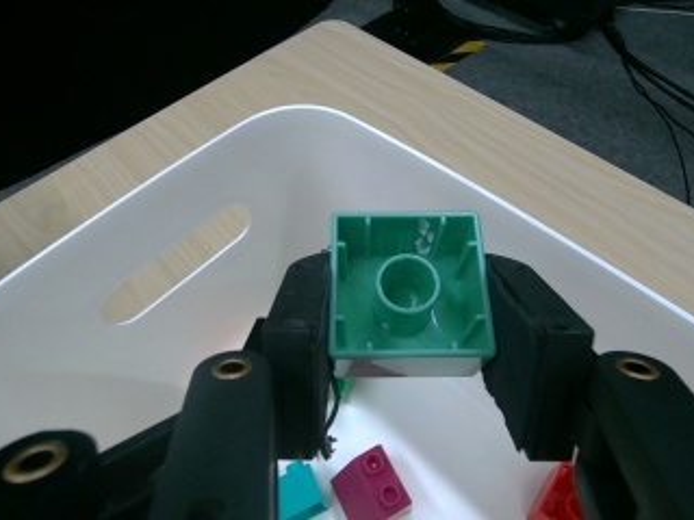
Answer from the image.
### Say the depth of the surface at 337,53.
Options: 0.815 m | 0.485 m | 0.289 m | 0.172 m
0.485 m

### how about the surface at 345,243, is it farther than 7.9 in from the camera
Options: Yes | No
No

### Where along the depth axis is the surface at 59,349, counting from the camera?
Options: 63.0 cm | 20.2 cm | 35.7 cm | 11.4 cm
20.2 cm

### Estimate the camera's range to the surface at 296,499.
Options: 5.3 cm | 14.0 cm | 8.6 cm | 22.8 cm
22.8 cm

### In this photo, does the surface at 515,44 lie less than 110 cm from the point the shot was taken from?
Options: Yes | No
No

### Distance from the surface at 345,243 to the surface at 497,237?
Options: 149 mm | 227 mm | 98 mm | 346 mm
98 mm

